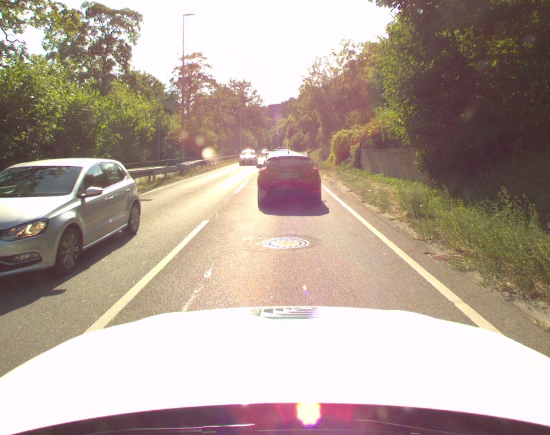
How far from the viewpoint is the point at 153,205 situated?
902cm

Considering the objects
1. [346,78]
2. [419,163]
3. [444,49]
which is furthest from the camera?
[346,78]

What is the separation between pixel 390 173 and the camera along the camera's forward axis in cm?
1924

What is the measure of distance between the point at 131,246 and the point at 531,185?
752cm

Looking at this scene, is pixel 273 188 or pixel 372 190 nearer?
pixel 273 188

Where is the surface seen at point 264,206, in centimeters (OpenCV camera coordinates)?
(-27, -33, 1155)

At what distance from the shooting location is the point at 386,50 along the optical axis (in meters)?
13.6

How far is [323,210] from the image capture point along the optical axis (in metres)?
10.7

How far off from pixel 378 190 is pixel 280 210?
17.8ft

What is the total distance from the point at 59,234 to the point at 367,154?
63.3 feet

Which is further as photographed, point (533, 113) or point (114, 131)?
point (114, 131)

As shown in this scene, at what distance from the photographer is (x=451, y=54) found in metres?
11.1

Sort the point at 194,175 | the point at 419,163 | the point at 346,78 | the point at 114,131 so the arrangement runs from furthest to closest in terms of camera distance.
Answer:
the point at 346,78 > the point at 194,175 > the point at 114,131 > the point at 419,163

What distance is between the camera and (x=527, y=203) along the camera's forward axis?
7.84 meters

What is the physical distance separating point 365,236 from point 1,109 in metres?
13.2

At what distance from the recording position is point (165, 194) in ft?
32.7

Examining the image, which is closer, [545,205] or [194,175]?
[545,205]

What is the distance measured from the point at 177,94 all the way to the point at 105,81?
19.1 meters

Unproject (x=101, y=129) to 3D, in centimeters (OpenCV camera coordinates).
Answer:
(-846, -422, 2024)

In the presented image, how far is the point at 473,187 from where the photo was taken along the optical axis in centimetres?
994

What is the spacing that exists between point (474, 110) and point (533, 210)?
4.04m

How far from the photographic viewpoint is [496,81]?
1067cm

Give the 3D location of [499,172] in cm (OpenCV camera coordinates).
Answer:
(529, -107, 989)
